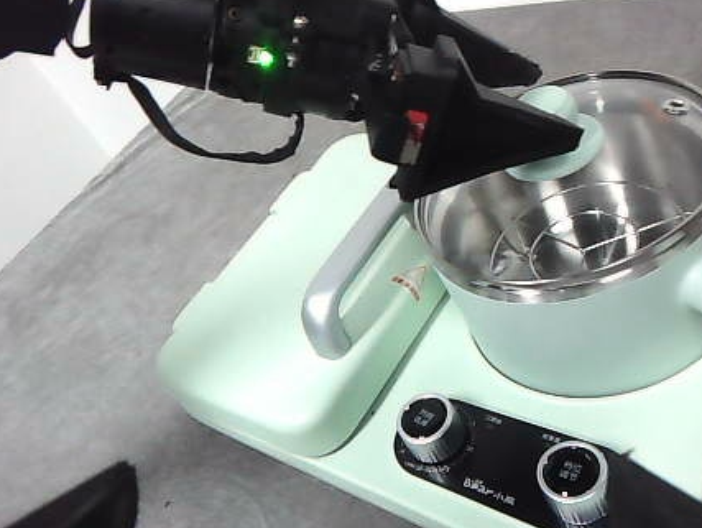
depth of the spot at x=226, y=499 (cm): 50.9
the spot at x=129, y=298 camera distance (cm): 74.3
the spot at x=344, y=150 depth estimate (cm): 58.8
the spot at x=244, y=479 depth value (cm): 51.6
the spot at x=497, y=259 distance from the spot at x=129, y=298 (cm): 46.8
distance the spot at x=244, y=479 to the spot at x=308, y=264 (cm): 15.9
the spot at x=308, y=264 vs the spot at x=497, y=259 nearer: spot at x=497, y=259
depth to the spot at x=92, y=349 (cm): 70.6
